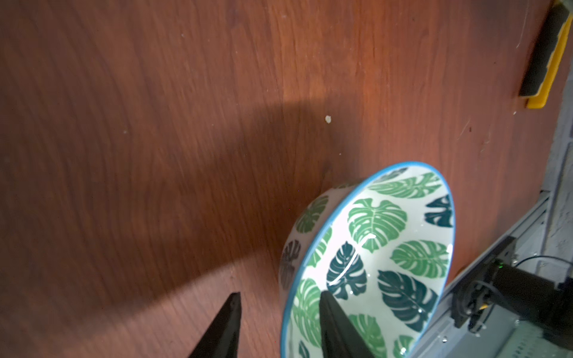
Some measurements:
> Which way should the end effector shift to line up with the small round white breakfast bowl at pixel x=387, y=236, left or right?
right
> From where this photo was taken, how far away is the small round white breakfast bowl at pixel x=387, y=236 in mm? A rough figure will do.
around 141mm
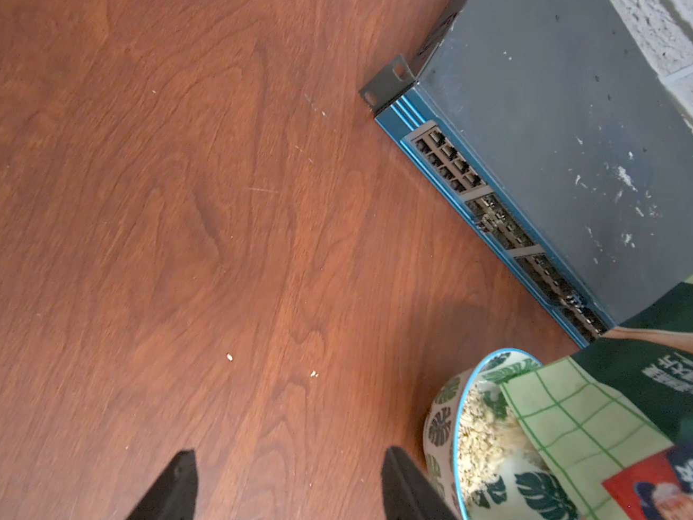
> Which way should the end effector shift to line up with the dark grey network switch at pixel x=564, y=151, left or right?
right
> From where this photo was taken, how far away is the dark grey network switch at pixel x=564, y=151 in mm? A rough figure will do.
around 297mm
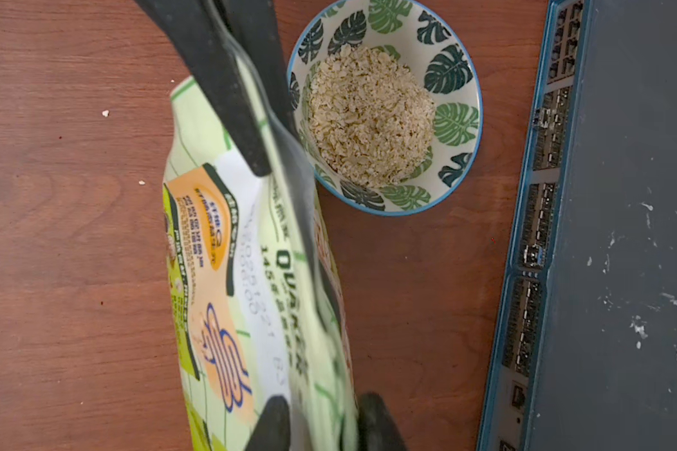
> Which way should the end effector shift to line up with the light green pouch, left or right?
left
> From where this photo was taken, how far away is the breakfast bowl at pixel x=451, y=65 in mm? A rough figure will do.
around 276mm
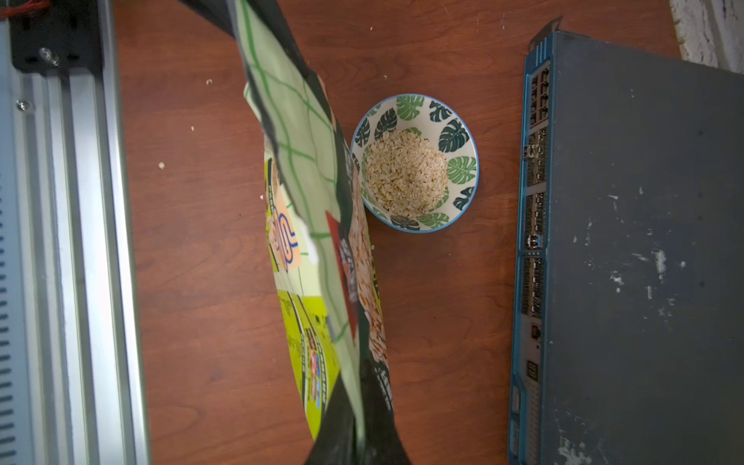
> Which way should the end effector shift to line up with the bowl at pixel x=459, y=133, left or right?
right
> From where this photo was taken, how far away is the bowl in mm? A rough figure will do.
around 255mm
